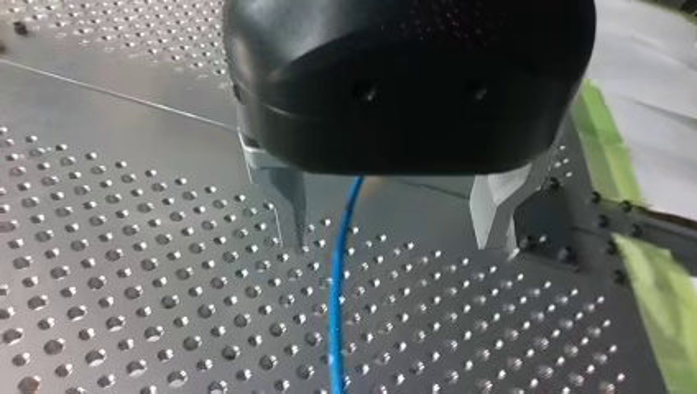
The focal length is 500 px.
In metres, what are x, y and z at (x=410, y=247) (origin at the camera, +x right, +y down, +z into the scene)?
(0.039, 0.024, 0.347)

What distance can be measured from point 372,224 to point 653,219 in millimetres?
265

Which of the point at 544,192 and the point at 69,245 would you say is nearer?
the point at 69,245

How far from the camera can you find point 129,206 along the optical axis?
0.311m

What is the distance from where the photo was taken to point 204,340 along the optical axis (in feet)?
0.860

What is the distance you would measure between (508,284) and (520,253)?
31 millimetres

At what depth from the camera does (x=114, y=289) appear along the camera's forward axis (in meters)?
0.270

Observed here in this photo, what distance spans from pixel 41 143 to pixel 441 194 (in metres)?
0.282

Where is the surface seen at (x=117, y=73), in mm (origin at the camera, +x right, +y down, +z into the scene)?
(-188, -111, 398)

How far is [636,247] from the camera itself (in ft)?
1.309

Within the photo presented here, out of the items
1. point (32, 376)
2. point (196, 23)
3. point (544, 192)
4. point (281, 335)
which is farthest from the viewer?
point (196, 23)

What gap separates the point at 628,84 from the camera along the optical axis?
63.0 centimetres

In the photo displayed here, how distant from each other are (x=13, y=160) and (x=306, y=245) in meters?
0.191

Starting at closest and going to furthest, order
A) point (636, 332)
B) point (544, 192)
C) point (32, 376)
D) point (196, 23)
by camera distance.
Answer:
point (32, 376) < point (636, 332) < point (544, 192) < point (196, 23)

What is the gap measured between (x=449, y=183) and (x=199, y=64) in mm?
237

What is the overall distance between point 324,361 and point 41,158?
0.223 m

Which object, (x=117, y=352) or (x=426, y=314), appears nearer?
(x=117, y=352)

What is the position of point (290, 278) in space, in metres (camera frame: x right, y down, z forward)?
(-0.039, 0.040, 0.302)

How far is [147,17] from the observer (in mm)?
465

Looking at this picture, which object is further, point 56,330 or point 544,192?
point 544,192

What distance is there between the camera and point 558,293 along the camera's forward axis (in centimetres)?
34.7

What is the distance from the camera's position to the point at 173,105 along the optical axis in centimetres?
38.7

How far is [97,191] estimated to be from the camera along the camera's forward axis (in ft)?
1.027
